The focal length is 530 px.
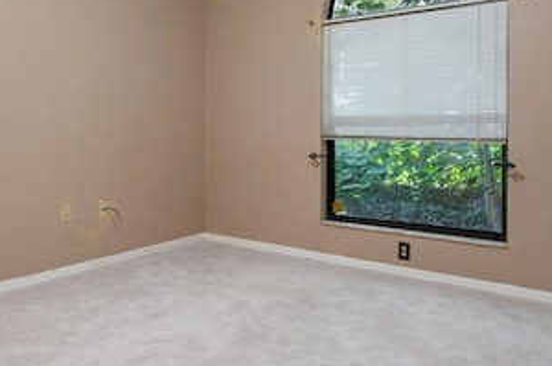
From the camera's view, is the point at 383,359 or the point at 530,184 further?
the point at 530,184

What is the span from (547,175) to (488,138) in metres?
0.38

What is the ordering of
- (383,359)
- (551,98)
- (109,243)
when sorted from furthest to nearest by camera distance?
(109,243) → (551,98) → (383,359)

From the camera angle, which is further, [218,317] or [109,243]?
[109,243]

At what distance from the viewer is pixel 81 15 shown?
349cm

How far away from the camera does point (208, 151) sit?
4.63 metres

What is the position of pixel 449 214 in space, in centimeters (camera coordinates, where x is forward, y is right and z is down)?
(369, 114, 19)

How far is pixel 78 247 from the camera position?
11.9ft

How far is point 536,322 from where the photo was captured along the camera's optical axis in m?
2.97

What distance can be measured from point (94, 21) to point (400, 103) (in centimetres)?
222

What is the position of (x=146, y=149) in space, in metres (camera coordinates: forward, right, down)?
(4.09, -1.02, -0.27)

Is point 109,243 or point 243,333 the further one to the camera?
point 109,243

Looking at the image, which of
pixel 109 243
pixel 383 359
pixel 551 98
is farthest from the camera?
pixel 109 243

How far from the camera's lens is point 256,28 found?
424cm

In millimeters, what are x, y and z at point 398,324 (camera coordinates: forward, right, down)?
(2866, 604, 696)

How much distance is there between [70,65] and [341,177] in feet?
6.98

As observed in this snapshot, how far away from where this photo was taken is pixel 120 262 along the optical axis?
12.8ft

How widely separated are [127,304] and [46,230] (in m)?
0.85

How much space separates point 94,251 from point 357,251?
187 cm

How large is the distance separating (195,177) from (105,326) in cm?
204

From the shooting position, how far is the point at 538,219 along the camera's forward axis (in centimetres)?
333

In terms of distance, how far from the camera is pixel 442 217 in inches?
146

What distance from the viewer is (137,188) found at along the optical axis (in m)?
4.04
